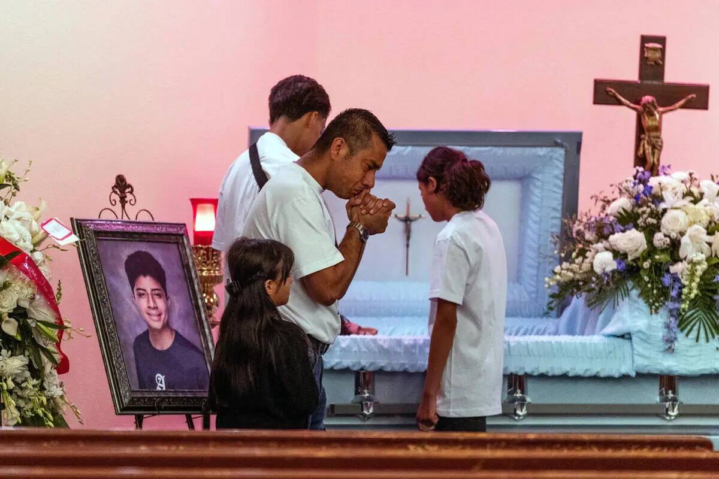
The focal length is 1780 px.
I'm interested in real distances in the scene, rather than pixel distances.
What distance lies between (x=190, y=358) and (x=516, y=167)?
3988mm

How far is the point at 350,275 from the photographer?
4.57 metres

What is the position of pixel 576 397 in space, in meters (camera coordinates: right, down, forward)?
(0.94, 0.68, 7.69)

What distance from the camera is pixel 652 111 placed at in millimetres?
11070

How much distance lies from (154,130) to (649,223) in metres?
2.59

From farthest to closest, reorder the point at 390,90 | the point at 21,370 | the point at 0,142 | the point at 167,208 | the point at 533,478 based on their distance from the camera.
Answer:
1. the point at 390,90
2. the point at 167,208
3. the point at 0,142
4. the point at 21,370
5. the point at 533,478

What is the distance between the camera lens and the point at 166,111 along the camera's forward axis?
9.17m

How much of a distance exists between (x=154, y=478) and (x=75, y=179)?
712 cm

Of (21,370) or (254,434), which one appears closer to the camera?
(254,434)

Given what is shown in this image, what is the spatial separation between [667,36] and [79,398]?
20.2 feet

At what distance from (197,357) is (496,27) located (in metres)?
6.08

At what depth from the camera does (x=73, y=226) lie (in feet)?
21.1

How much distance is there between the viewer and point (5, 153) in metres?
7.27

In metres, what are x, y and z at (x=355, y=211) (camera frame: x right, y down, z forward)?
(-0.01, -0.08, 4.74)

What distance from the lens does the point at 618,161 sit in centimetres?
1254

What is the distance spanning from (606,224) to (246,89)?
2784 millimetres

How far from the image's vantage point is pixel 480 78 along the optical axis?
12297 millimetres

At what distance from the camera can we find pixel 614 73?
12.4 metres

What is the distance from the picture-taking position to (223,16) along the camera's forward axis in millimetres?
10016

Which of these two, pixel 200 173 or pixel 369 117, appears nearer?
pixel 369 117

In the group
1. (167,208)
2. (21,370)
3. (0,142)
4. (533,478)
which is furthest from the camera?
(167,208)

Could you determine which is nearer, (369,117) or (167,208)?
(369,117)

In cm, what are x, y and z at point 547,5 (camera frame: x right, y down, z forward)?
(131, -163, 1238)
